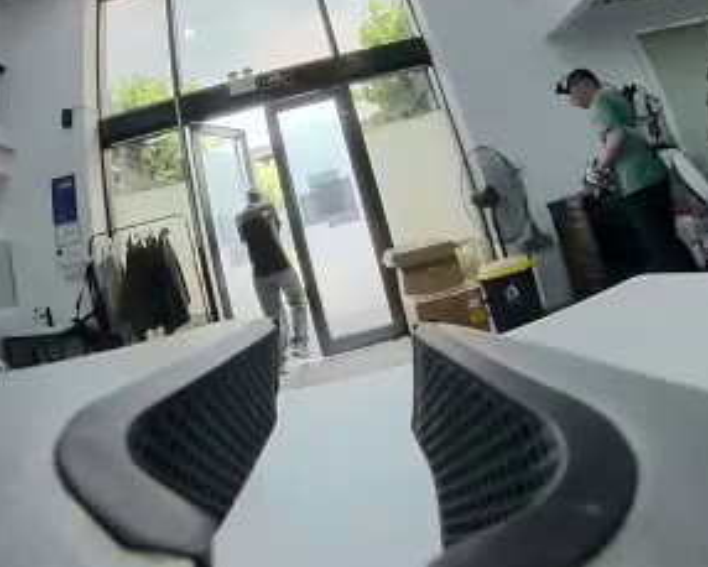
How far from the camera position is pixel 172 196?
320.6 centimetres

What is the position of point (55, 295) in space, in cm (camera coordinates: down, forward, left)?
(30.9, 302.5, 270.2)

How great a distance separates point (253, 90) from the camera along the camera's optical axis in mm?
3045

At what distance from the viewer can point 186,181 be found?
3142 millimetres

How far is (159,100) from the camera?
3075 millimetres

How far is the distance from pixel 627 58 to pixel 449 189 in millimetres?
2340

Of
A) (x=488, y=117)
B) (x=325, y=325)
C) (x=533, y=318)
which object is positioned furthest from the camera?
(x=325, y=325)

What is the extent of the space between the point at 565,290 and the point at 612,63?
2263mm

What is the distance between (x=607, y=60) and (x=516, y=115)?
1.26m

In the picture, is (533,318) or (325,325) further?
(325,325)

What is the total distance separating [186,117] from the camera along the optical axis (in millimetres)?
3066

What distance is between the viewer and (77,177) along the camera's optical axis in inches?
114.43

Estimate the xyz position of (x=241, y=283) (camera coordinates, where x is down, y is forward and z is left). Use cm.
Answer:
(2.8, 331.7, 98.3)

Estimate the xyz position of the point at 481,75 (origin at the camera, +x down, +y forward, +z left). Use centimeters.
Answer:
(-174.2, 283.1, -116.1)

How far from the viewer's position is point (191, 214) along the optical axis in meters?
3.19

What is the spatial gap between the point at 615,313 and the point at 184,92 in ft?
12.11

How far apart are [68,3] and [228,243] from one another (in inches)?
128.64

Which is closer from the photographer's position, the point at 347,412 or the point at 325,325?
the point at 347,412

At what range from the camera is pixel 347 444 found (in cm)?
60.6

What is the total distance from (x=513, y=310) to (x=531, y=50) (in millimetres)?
2327

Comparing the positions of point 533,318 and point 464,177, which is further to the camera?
point 464,177

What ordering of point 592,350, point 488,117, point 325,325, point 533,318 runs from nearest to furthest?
point 592,350 < point 533,318 < point 488,117 < point 325,325

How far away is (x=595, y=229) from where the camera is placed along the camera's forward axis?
2370 mm
